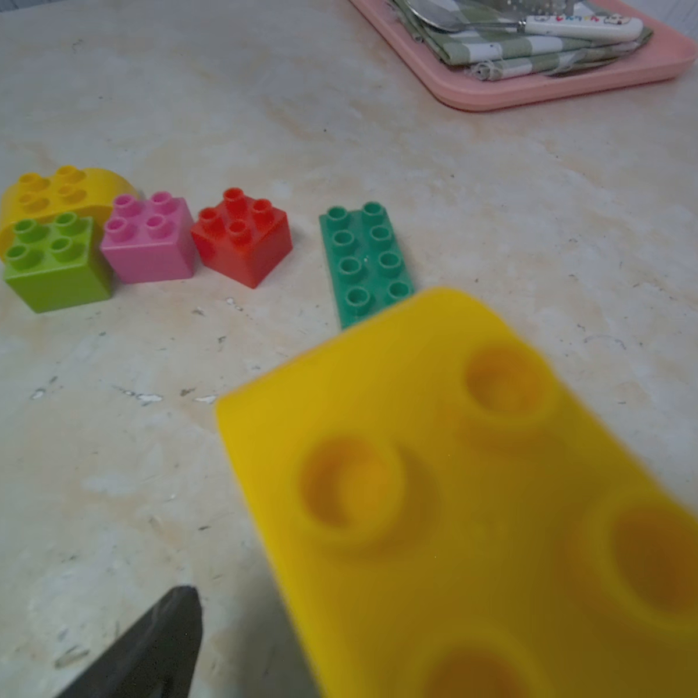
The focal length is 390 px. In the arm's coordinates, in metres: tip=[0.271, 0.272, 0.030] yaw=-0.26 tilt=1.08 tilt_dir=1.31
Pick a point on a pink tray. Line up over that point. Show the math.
Pink tray: at (662, 59)
Spot straight below the gripper: (372, 604)
Error right in the picture ≈ 0.208 m
Error up in the picture ≈ 0.323 m
Picture right, in the arm's axes = (cos(yaw), sin(yaw)) = (cos(-0.26), sin(-0.26)) = (0.966, -0.257)
Picture up, in the arm's axes = (-sin(yaw), cos(yaw)) = (0.257, 0.966)
Move = error right × picture right + error up × picture up = 0.208 × (0.966, -0.257) + 0.323 × (0.257, 0.966) = (0.284, 0.259) m
New position = tip + move = (0.271, 0.272) + (0.284, 0.259) = (0.555, 0.531) m
Distance to move = √(0.284² + 0.259²) = 0.384 m
Lined up before the move (within 0.02 m)? 0.384 ≥ 0.02, so no
